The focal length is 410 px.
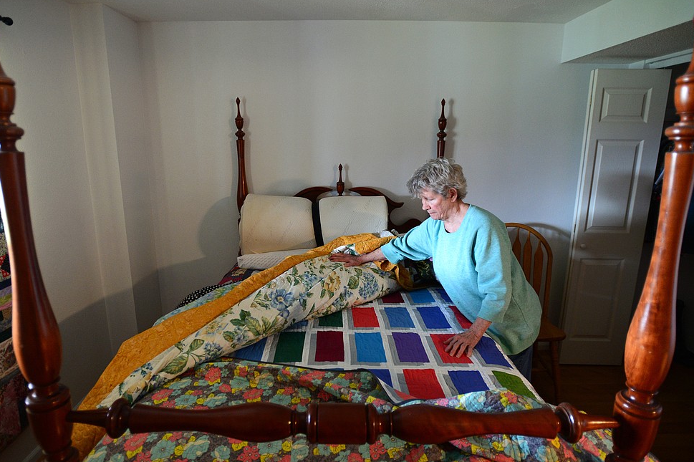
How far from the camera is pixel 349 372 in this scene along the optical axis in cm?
123

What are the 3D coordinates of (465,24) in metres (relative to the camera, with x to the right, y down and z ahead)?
(0.78, -1.35, 2.74)

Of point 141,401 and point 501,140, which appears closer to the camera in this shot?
point 141,401

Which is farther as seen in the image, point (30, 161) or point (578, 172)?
point (578, 172)

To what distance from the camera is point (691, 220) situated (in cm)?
255

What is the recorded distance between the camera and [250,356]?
4.85 ft

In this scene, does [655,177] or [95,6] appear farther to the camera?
[655,177]

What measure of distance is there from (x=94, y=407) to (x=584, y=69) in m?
3.27

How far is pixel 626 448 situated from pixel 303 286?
1198 millimetres

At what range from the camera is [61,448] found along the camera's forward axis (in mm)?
818

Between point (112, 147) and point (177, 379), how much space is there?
174cm

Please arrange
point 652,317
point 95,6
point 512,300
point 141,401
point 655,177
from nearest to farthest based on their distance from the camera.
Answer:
point 652,317 < point 141,401 < point 512,300 < point 95,6 < point 655,177

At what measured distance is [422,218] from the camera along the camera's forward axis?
299 centimetres

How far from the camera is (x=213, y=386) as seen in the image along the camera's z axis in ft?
3.97

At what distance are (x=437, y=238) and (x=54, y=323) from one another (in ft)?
5.04

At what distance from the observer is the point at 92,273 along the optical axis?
2449mm

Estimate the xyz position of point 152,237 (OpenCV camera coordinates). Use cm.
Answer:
(-138, 5, 291)

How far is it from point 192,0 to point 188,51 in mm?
497

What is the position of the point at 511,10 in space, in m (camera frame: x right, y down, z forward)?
(0.97, -1.30, 2.46)

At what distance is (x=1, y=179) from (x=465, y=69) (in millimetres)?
2692

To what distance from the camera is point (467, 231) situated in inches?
68.6

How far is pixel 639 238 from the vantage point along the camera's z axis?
2775 mm

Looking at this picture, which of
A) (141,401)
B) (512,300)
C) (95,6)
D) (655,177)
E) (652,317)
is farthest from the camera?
(655,177)
